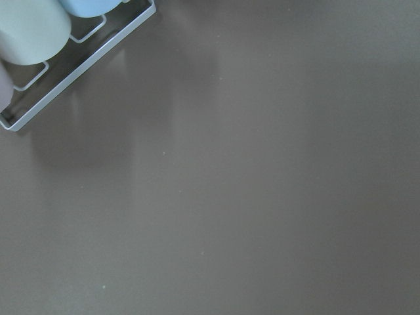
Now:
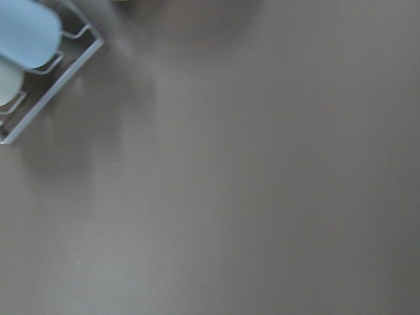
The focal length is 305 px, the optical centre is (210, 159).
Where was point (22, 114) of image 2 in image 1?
[39, 93]
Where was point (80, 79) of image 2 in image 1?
[123, 52]
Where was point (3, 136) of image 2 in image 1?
[7, 123]
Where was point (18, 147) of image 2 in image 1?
[29, 135]
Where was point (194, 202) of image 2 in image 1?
[270, 196]
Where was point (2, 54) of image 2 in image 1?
out of view
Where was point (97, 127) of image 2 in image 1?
[143, 108]
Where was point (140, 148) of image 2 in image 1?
[199, 133]
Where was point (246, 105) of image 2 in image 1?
[327, 82]
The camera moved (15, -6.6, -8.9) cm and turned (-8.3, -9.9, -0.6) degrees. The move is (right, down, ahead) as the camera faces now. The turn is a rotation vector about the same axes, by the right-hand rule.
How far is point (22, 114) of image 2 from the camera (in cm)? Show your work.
In image 1: (39, 93)
Lens distortion: small
With the camera's turn undone = (39, 93) rotated by (8.3, 9.9, 0.6) degrees = (98, 50)
Shift in x = 98 - 22 = 76 px
Pixels from centre = 98 - 210 = -112 px
Depth = (focal length × move right - pixels from centre × move ahead) / shift = (305 × 15 - (-112) × (-8.9)) / 76 = (4575 - 996.8) / 76 = 3578.2 / 76 = 47.1 cm
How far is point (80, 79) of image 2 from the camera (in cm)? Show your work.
In image 1: (123, 52)
Lens distortion: small
With the camera's turn undone = (123, 52) rotated by (8.3, 9.9, 0.6) degrees = (176, 3)
Shift in x = 176 - 80 = 96 px
Pixels from centre = 176 - 210 = -34 px
Depth = (focal length × move right - pixels from centre × move ahead) / shift = (305 × 15 - (-34) × (-8.9)) / 96 = (4575 - 302.6) / 96 = 4272.4 / 96 = 44.5 cm
